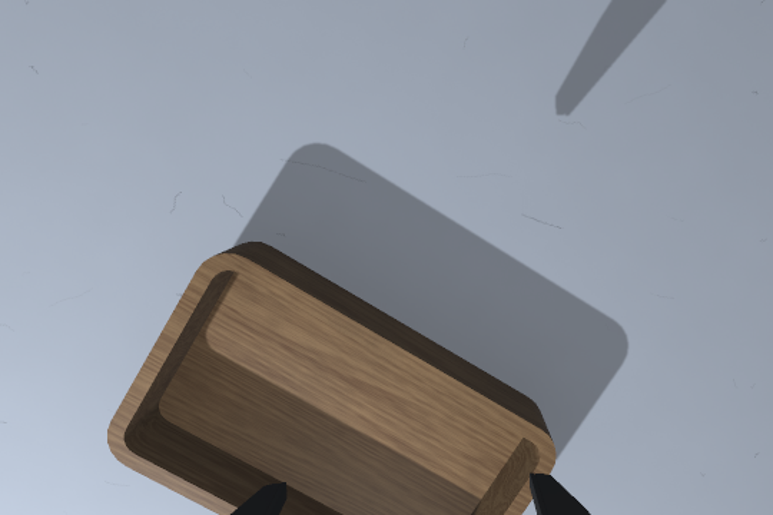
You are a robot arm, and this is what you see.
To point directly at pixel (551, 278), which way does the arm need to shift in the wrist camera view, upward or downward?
Up.

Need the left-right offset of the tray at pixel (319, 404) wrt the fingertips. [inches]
Left 2 inches.

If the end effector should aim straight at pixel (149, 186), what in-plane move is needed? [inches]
Left 4 inches, up 3 inches.

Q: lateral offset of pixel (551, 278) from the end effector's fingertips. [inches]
Right 2 inches.

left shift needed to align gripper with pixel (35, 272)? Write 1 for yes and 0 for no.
1

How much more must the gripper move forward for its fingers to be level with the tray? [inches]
3 inches.

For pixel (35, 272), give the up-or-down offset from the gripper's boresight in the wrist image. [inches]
Up 2 inches.

